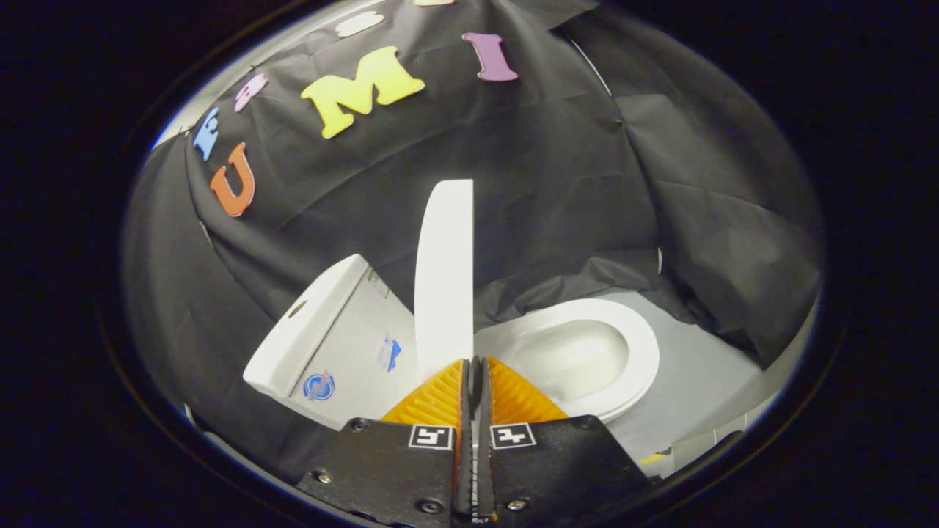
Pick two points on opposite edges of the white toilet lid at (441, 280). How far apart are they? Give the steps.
Real span ≈ 3.7 cm
Edge pixels: (414, 280), (472, 280)
Span in the image = 472 − 414 = 58 px
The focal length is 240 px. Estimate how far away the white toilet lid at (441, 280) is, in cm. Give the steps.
Distance = focal length × real span / span in the image = 240 × 3.7 / 58 = 15.3 cm
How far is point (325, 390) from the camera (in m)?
0.217
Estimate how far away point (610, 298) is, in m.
0.981
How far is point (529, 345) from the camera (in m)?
0.473
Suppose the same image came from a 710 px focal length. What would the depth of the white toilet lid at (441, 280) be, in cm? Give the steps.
Distance = focal length × real span / span in the image = 710 × 3.7 / 58 = 45.3 cm
